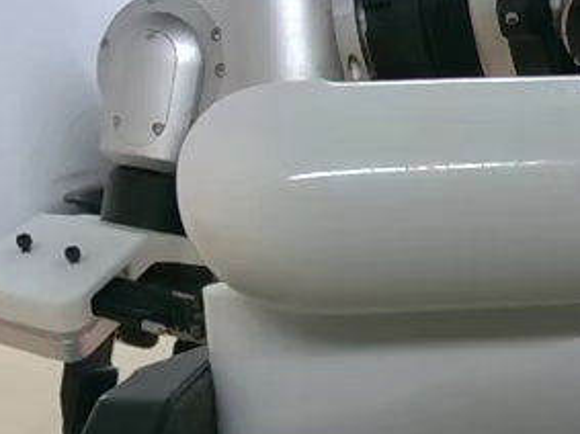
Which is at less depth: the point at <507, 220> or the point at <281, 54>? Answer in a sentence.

Between the point at <507, 220> and the point at <281, 54>, the one more in the foreground is the point at <507, 220>.

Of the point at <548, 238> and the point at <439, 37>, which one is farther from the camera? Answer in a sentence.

Between the point at <439, 37> and the point at <548, 238>, the more distant from the lens is the point at <439, 37>.

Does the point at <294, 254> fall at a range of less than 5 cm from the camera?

no

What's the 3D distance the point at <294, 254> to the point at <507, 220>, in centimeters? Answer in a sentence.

The Euclidean distance from the point at <294, 254> to the point at <507, 220> measures 2.0 cm.

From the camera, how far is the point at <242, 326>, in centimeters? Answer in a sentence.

The point at <242, 326> is at a depth of 8.7 cm.

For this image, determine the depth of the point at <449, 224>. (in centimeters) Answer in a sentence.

In this image, the depth of the point at <449, 224> is roughly 7.4 cm.

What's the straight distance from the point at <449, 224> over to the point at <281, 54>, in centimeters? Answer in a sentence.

In the real scene, the point at <449, 224> and the point at <281, 54> are separated by 22.7 cm, point to point.

